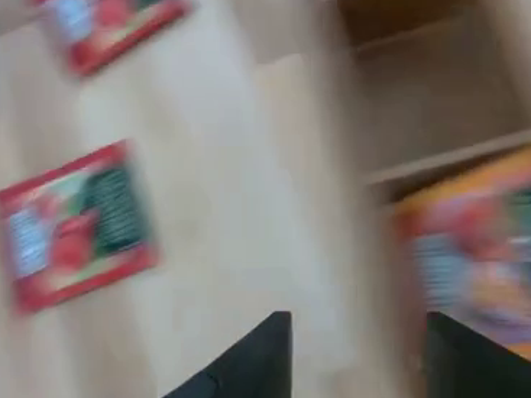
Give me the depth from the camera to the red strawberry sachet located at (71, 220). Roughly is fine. The depth is 9 in.
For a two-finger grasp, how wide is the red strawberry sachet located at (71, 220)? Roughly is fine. Somewhere near 3 in.
